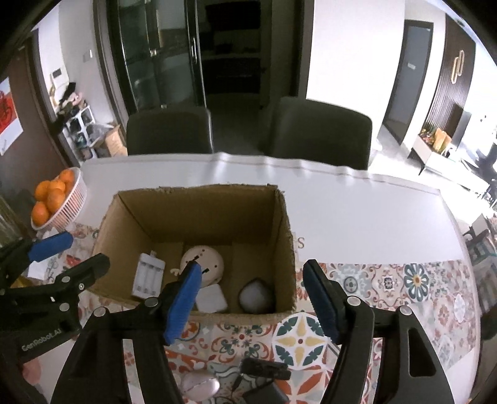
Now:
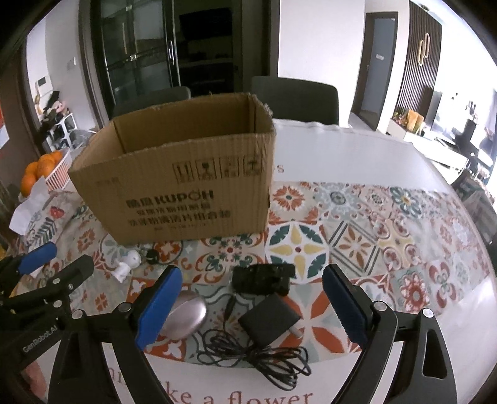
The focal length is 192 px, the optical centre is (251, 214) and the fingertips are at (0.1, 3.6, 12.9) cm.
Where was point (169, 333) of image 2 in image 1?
[190, 398]
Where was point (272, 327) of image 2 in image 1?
[265, 402]
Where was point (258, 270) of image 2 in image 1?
[262, 363]
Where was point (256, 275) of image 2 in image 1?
[260, 365]
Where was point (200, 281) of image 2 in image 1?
[215, 360]
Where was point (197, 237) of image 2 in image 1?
[213, 321]
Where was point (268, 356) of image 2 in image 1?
out of view
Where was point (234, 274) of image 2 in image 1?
[243, 361]
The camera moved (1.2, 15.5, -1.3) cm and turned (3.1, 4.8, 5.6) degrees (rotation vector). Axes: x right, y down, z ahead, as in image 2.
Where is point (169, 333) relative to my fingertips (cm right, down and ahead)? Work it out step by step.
Match in image 1: (190, 398)
Lens distortion: too large to triangulate
Estimated depth ≈ 15.8 cm
Right of the camera ≈ -8.5 cm
Down from the camera ≈ 12.4 cm
Offset = (right, down, depth) - fingertips = (-8.5, 12.4, 15.8) - (0.1, 3.6, 12.9) = (-8.6, 8.8, 2.9) cm
Between the fingers? no
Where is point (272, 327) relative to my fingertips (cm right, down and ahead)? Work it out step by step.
Match in image 1: (265, 402)
Lens distortion: too large to triangulate
Estimated depth ≈ 16.2 cm
Right of the camera ≈ 2.1 cm
Down from the camera ≈ 11.0 cm
Offset = (right, down, depth) - fingertips = (2.1, 11.0, 16.2) - (0.1, 3.6, 12.9) = (2.0, 7.4, 3.3) cm
Between the fingers? no
